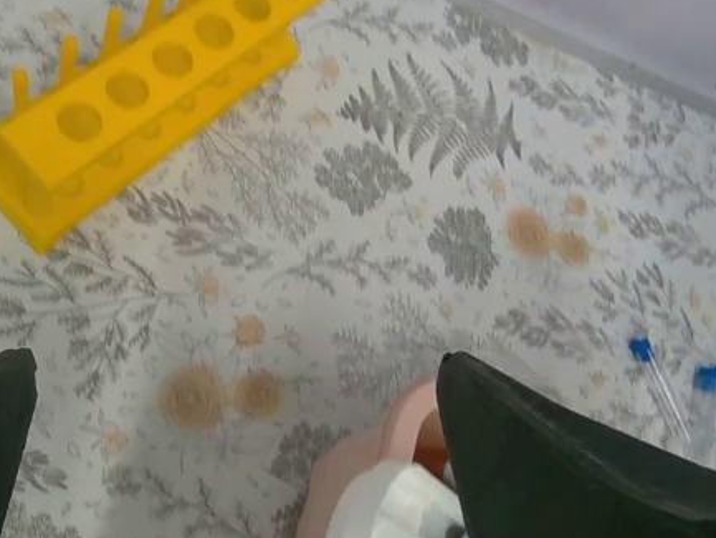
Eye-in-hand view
1. Relative to the camera, is the surface at <311, 52> nearer than the surface at <172, 234>?
No.
2. distance camera the surface at <624, 456>
Report lengths in mm. Leave out the unit.
95
3. Depth of the surface at <291, 530> from the viewer? Report lengths in mm. Leave out the unit.
419
4. Report the depth value at the surface at <534, 472>. Report lengths in mm. Leave out the unit.
106
5. Depth to the surface at <195, 318>, please. Report lengths in mm. Leave out the unit.
428
6. How far do you reckon the surface at <311, 52> is from the surface at <291, 530>? Report lengths in mm. Leave out the unit.
331
